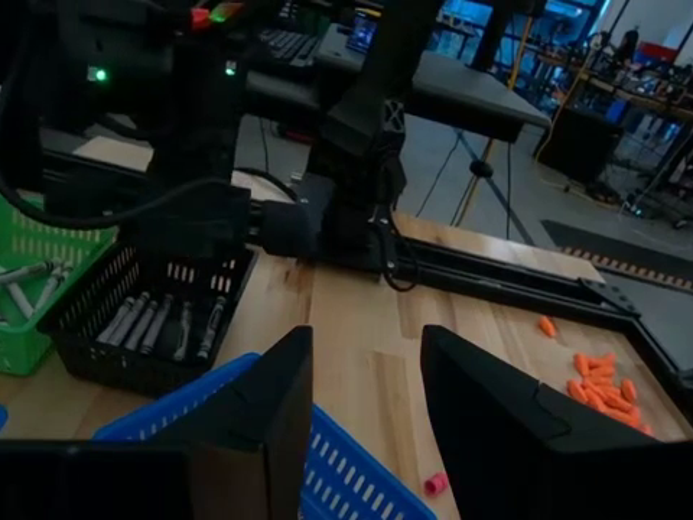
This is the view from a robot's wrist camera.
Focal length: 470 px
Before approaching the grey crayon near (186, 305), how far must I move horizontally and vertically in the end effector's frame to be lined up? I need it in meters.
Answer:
left: 0.132 and down: 0.123
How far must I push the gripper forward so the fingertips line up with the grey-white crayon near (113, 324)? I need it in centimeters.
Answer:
23.0
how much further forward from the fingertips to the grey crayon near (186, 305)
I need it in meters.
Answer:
0.273
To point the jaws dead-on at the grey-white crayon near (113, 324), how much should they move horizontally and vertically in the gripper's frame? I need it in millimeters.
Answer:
left: 177 and down: 118
